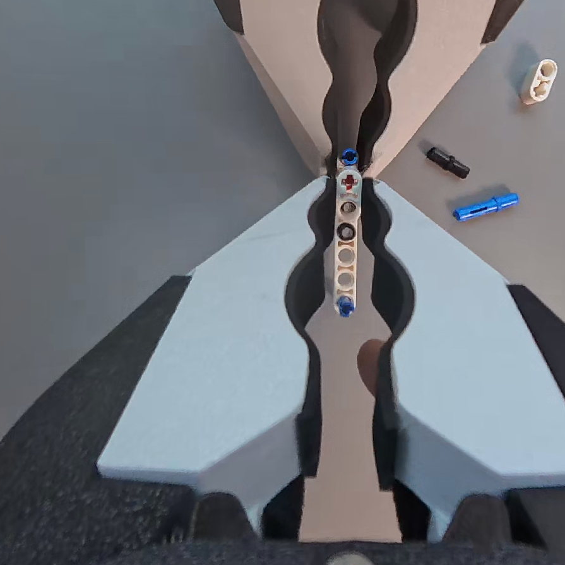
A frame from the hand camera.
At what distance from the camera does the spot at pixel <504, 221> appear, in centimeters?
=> Approximately 18.2cm
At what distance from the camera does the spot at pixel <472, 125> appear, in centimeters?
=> Approximately 17.4cm
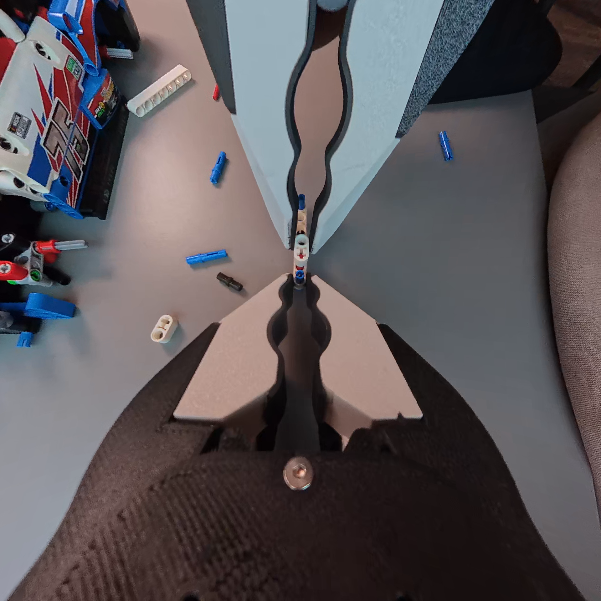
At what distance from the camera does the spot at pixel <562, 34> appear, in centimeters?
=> Approximately 139.4cm
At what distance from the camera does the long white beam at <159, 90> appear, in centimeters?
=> Approximately 18.4cm
